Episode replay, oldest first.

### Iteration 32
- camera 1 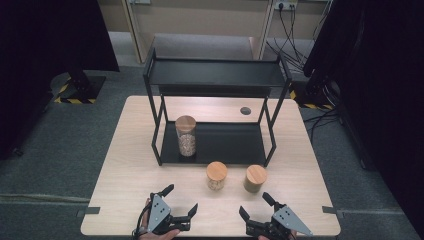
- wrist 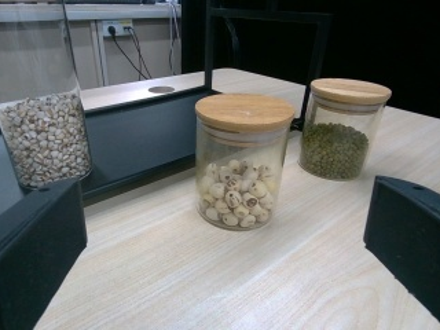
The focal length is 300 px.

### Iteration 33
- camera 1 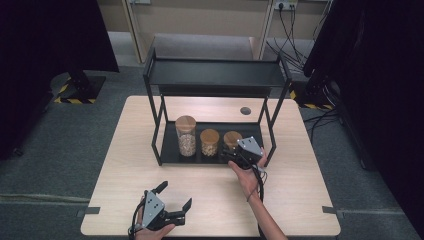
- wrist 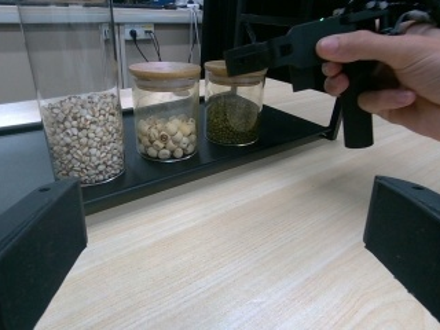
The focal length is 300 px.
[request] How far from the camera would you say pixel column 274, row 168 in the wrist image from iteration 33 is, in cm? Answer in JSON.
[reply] {"result_cm": 33.0}
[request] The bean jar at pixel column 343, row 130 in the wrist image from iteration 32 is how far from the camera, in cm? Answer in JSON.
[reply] {"result_cm": 28.2}
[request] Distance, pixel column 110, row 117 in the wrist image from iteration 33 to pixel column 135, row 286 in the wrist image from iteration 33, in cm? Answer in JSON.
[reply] {"result_cm": 13.5}
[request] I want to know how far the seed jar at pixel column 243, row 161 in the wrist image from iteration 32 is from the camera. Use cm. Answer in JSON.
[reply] {"result_cm": 20.1}
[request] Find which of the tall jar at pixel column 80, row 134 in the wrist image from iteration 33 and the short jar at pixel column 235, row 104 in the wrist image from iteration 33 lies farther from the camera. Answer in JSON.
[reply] {"result": "short jar"}
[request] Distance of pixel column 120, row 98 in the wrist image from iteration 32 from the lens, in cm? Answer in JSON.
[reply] {"result_cm": 53.2}
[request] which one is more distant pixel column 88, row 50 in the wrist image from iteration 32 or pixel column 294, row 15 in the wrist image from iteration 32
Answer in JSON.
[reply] {"result": "pixel column 88, row 50 in the wrist image from iteration 32"}
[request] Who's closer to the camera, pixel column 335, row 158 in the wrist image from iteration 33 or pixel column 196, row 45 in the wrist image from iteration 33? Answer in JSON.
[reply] {"result": "pixel column 335, row 158 in the wrist image from iteration 33"}
